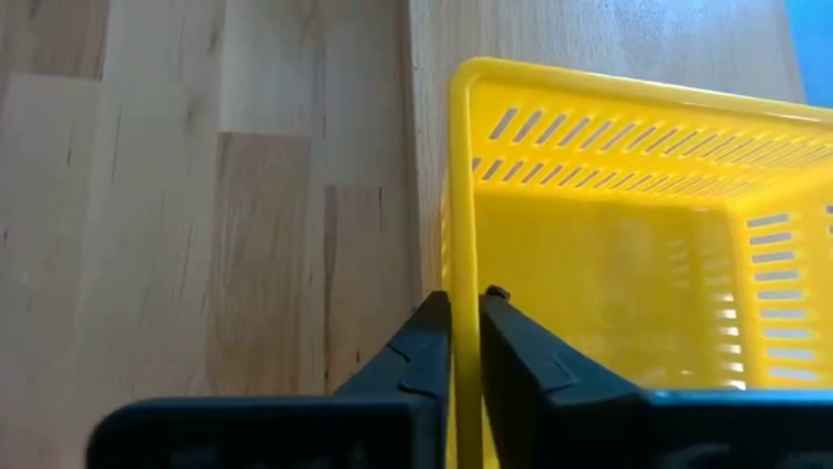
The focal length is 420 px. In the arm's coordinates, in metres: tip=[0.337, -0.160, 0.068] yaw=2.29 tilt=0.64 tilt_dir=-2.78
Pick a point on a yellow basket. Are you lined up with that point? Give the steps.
Yellow basket: at (641, 197)
Where the gripper would land if lowered vertically: (405, 320)
Offset right in the picture ≈ 0.091 m
Offset up in the picture ≈ 0.051 m
Picture right, in the arm's axes = (cos(yaw), sin(yaw)) = (cos(2.29), sin(2.29)) = (-0.659, 0.752)
Picture up, in the arm's axes = (-sin(yaw), cos(yaw)) = (-0.752, -0.659)
Move = offset right * picture right + offset up * picture up = 0.091 * (-0.659, 0.752) + 0.051 * (-0.752, -0.659) = (-0.098, 0.035) m
Goal = tip + move = (0.337, -0.160) + (-0.098, 0.035) = (0.239, -0.125) m
Length of the move = sqrt((-0.098)^2 + 0.035^2) = 0.104 m
Lined up (within 0.02 m)? 0.104 >= 0.02, so no
